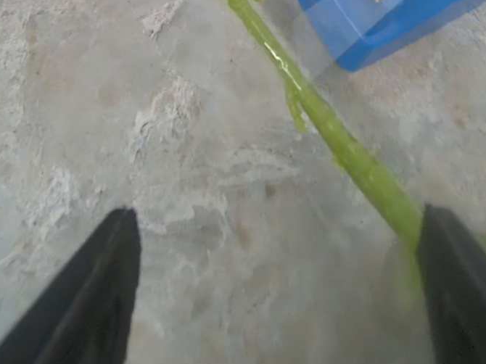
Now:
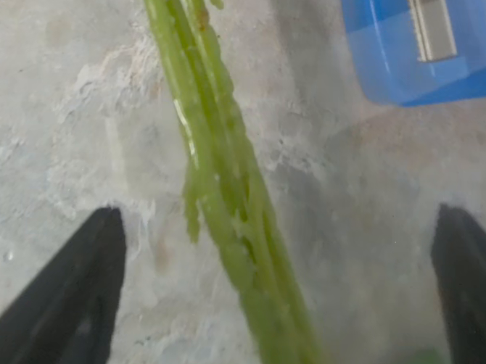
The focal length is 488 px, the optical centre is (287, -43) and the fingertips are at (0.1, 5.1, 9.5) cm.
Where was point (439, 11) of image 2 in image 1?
out of view
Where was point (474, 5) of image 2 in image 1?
out of view
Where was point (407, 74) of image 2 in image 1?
[367, 19]
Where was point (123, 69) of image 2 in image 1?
[169, 105]
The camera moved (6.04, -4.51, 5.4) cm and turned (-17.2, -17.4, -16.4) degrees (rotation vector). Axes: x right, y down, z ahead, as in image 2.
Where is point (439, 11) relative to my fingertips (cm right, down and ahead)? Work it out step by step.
In image 1: out of view, so can't triangulate
Depth ≈ 12.1 cm
Right of the camera = (x - centre x) * depth / focal length = (439 - 287) * 12.1 / 488 = 3.8 cm
Down from the camera = (y - centre y) * depth / focal length = (11 - (-43)) * 12.1 / 488 = 1.3 cm
Offset = (right, down, depth) - fingertips = (3.8, 1.3, 12.1) - (0.1, 5.1, 9.5) = (3.7, -3.8, 2.6) cm
Would closing now pinch that exact spot? no
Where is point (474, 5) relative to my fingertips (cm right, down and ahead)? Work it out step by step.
In image 1: out of view, so can't triangulate
Depth ≈ 12.2 cm
Right of the camera = (x - centre x) * depth / focal length = (474 - 287) * 12.2 / 488 = 4.7 cm
Down from the camera = (y - centre y) * depth / focal length = (5 - (-43)) * 12.2 / 488 = 1.2 cm
Offset = (right, down, depth) - fingertips = (4.7, 1.2, 12.2) - (0.1, 5.1, 9.5) = (4.6, -3.9, 2.7) cm
Would closing now pinch that exact spot? no
